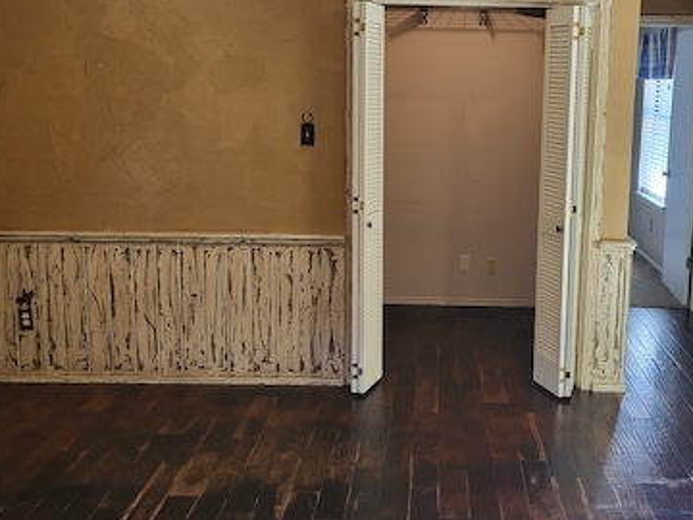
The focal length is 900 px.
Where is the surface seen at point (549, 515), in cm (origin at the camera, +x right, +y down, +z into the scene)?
(74, 93, 323)

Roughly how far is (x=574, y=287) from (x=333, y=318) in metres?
1.23

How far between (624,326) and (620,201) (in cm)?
64

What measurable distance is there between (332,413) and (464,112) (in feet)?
8.63

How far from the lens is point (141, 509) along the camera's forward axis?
11.0 feet

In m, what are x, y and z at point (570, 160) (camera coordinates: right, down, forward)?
(1.05, -0.47, 4.17)

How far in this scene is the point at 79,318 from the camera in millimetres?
4740

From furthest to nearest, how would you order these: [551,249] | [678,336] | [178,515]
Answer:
[678,336]
[551,249]
[178,515]

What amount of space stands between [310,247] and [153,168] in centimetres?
87

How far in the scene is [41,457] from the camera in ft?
12.6

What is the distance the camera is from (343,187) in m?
4.50

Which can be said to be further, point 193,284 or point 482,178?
point 482,178

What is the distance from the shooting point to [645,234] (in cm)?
800

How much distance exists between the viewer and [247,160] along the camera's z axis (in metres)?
4.53

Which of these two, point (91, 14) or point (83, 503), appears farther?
point (91, 14)

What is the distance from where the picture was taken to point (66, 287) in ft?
15.5

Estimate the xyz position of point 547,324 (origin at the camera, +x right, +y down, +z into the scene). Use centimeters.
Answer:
(101, 32, 446)

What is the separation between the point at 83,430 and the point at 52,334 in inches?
31.8

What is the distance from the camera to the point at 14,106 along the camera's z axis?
4551mm

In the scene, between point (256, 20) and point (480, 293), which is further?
point (480, 293)

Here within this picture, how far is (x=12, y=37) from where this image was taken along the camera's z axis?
4.48 meters

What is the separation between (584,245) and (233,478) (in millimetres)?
2014

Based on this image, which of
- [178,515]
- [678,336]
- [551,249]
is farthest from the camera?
[678,336]
